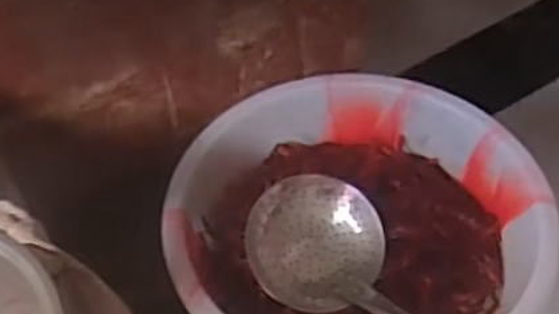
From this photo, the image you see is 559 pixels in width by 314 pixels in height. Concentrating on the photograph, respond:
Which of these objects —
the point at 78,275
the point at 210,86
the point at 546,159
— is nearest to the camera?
the point at 78,275

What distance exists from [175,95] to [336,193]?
1.020ft

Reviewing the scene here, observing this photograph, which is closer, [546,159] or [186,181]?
[186,181]

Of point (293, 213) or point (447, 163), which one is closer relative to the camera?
point (293, 213)

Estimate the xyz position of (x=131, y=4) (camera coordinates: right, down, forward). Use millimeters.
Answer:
(-208, -215, 1116)

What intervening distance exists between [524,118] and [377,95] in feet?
3.134

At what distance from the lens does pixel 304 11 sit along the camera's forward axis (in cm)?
130.8

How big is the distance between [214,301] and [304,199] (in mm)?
189

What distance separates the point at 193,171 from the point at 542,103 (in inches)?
48.33

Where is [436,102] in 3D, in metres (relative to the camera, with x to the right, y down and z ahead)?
(0.251, -0.088, 1.298)

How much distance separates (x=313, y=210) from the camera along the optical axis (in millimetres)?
1120

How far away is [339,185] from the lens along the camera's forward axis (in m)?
1.104

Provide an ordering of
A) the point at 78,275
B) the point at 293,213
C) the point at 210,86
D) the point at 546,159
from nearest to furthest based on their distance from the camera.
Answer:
the point at 78,275 → the point at 293,213 → the point at 210,86 → the point at 546,159

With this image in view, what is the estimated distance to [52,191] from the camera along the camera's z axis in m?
1.174

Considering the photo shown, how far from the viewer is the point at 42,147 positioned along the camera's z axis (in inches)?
44.84

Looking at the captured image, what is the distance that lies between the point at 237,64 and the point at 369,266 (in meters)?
0.393

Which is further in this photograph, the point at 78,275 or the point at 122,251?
the point at 122,251

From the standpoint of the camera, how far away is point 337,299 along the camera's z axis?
108.1cm

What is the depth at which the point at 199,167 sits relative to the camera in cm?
119.9

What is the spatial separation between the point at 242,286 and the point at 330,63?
0.453 m

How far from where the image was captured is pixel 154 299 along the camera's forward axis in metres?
1.304

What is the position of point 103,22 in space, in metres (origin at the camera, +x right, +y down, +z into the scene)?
(-0.246, -0.189, 1.108)

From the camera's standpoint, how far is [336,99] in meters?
1.303
